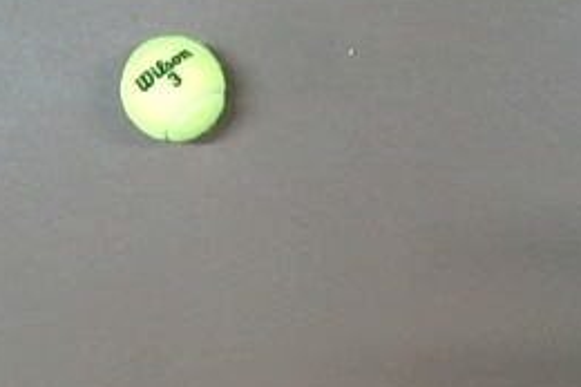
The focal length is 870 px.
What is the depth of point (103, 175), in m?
0.620
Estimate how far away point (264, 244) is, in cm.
62.5
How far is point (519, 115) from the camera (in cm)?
60.3
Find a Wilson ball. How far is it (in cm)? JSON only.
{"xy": [173, 88], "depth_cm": 55.2}
